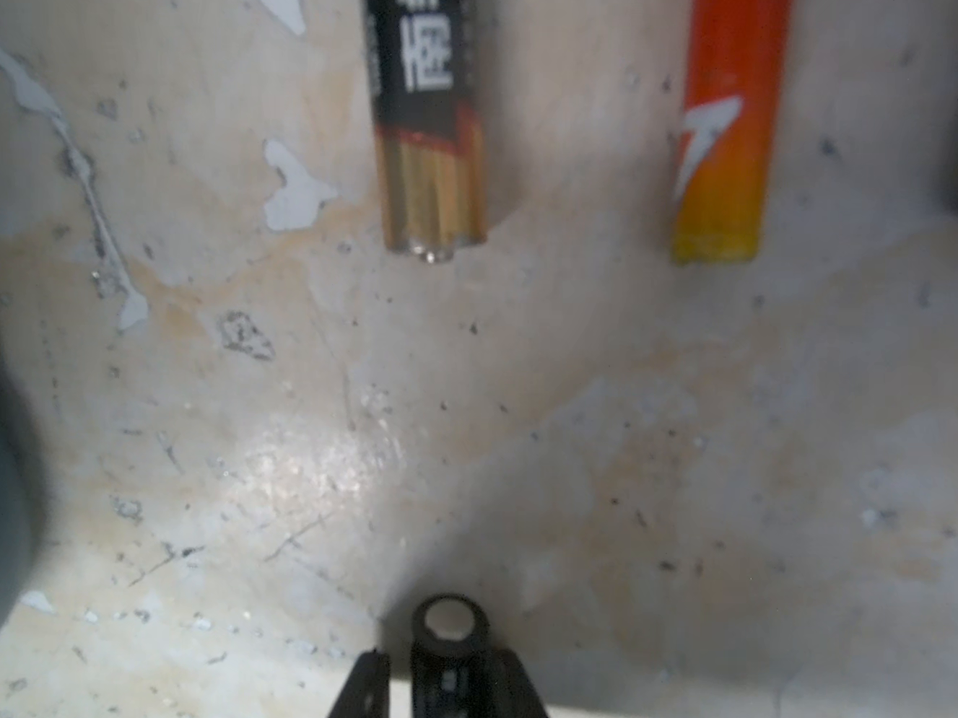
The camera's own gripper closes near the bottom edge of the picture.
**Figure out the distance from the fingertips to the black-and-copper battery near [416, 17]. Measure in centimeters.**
Looks like 9.9 centimeters.

